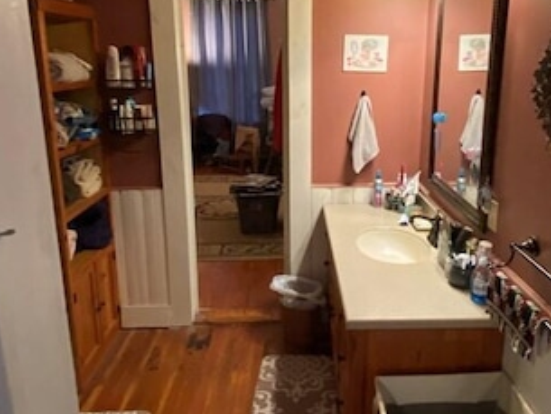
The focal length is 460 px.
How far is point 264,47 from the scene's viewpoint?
5.58m

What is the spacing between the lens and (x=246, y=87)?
574 cm

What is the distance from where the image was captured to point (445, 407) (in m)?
1.56

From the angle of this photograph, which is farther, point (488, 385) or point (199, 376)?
point (199, 376)

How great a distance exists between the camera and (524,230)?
1.34 meters

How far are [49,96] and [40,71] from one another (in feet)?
0.36

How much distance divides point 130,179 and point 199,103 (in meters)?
3.34

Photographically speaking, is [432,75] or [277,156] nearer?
[432,75]

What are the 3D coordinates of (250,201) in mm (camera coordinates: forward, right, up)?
(4160, -198, 74)

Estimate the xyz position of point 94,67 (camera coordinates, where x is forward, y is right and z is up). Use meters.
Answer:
(2.46, -0.93, 0.75)

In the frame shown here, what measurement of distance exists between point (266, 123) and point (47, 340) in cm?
524

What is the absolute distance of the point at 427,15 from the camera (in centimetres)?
228

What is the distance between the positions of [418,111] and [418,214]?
0.60 m

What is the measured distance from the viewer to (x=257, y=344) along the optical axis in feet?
8.93

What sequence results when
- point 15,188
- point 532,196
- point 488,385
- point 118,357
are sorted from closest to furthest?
point 15,188 < point 532,196 < point 488,385 < point 118,357

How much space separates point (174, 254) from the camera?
2.81 metres

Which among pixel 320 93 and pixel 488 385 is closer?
pixel 488 385

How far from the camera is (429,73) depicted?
2277 mm

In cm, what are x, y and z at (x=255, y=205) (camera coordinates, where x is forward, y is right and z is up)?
(416, -15, 4)

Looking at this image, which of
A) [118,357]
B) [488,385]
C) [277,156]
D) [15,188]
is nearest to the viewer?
[15,188]

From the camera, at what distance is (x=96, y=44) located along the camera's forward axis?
245 cm

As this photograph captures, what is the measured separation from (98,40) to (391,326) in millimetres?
2061

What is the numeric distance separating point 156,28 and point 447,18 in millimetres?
1473
